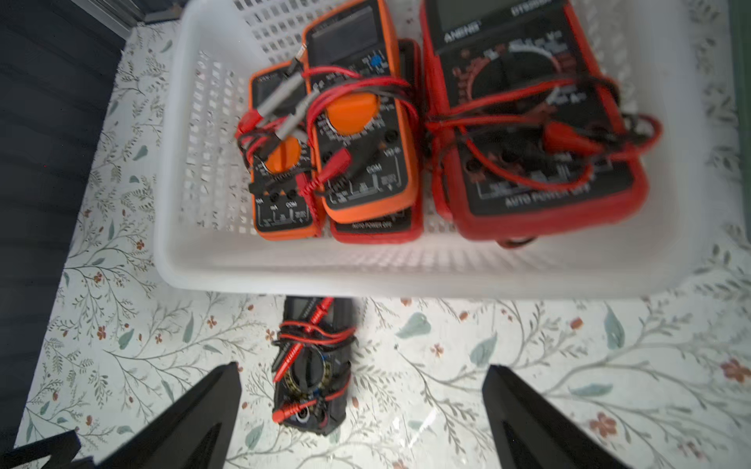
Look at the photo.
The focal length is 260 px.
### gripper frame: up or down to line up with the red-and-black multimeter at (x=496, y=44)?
Go up.

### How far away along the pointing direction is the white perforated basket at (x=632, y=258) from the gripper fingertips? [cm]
5.0cm along the approach axis.

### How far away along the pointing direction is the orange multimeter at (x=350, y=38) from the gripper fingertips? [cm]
19.7cm along the approach axis.

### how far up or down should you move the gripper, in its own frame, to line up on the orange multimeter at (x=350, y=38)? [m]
It's 0.124m up.

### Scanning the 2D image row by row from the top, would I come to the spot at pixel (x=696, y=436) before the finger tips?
No.

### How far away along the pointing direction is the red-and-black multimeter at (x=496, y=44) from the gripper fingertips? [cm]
14.0cm along the approach axis.

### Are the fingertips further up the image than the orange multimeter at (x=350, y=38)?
No.

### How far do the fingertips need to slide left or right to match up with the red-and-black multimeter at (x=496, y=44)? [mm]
84mm right.

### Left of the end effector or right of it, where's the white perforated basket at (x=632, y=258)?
I'm going with right.

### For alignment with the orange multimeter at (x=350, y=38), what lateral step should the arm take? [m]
Roughly 0.014m left.

